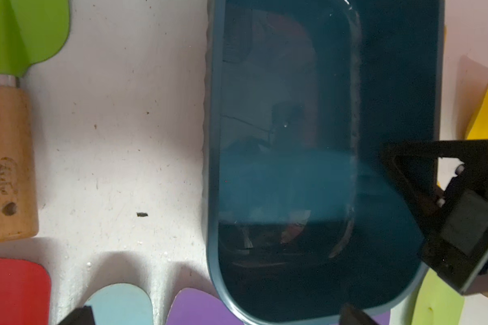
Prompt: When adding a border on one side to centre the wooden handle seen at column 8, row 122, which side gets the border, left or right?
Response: Left.

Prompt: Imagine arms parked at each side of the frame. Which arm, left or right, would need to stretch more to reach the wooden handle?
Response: Right.

